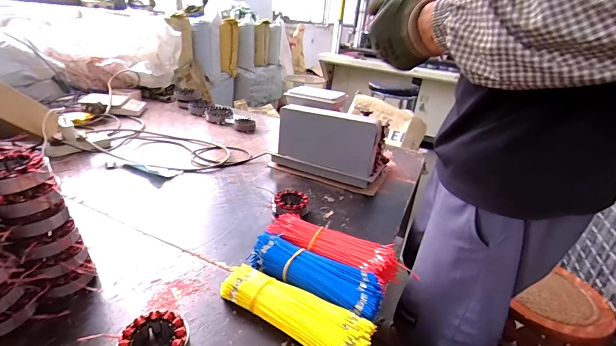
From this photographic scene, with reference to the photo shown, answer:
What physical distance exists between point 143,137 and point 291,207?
670 millimetres

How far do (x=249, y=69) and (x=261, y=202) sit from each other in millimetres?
1805

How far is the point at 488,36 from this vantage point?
1.188ft

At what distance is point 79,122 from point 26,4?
109.8 centimetres

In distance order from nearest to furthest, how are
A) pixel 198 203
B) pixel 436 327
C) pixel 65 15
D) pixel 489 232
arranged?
pixel 489 232
pixel 436 327
pixel 198 203
pixel 65 15

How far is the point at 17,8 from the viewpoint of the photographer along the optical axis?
164.5 cm

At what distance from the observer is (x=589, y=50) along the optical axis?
1.071 feet

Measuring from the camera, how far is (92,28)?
5.328 ft

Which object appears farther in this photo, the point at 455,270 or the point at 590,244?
the point at 590,244

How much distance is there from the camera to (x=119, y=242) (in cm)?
65.2

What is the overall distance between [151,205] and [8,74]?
3.193 ft

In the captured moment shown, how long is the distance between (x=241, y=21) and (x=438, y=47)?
2075mm

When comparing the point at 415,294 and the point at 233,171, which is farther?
the point at 233,171

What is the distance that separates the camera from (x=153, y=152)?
1034 millimetres

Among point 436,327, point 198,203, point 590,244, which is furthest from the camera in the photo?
point 590,244

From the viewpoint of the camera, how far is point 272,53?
2.630m

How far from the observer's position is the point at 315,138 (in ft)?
3.108

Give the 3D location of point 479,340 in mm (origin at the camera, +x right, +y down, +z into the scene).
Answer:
(283, 277, 546)

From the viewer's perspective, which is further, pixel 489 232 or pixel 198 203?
pixel 198 203

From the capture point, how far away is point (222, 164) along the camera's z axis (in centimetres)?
101.4

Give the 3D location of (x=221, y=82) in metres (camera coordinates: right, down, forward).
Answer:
(-0.558, -0.588, 2.136)

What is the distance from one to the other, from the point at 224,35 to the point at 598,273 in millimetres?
2128

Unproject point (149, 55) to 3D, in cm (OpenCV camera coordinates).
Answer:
(-78.8, -58.6, 164.4)
